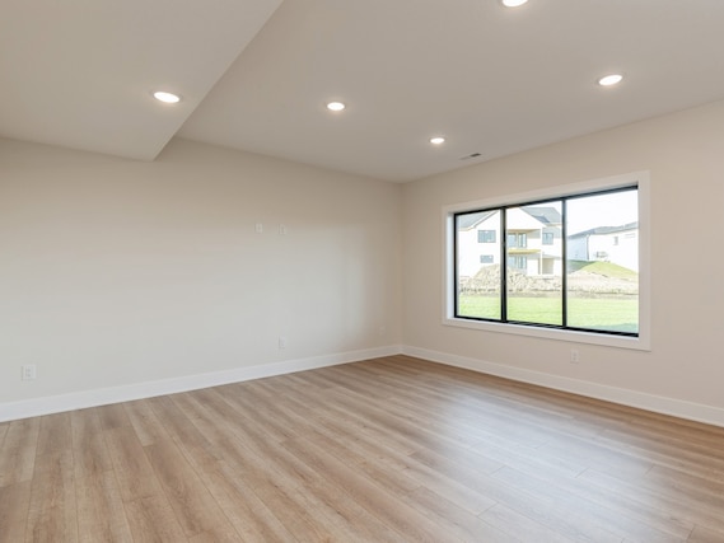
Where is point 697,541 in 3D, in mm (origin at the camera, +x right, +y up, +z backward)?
(1532, -1229, -1799)

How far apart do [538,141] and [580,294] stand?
1649mm

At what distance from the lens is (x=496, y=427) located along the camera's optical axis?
123 inches

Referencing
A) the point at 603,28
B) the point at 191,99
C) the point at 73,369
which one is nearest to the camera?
the point at 603,28

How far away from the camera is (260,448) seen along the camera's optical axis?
2.82 meters

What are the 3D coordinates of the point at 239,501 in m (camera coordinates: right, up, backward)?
(-0.66, -1.24, -2.16)

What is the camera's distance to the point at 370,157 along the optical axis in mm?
4698

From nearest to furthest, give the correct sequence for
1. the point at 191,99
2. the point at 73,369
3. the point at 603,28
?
the point at 603,28, the point at 191,99, the point at 73,369

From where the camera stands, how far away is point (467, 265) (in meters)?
5.40

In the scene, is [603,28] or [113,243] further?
[113,243]

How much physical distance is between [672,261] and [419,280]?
304 centimetres

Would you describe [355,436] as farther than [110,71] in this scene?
Yes

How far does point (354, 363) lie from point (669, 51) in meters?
4.43

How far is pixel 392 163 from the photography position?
4960 millimetres

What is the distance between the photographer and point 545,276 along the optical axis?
4.50 metres

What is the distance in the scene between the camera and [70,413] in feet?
11.6

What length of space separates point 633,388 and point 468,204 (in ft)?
8.74

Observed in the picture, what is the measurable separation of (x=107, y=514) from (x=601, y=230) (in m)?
4.50

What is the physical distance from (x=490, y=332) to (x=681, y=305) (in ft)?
6.33

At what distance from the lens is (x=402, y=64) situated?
260 cm

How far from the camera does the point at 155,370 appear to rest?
160 inches

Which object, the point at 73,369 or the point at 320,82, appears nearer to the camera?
the point at 320,82

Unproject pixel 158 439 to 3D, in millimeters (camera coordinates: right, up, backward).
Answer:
(-1510, -1246, -2977)
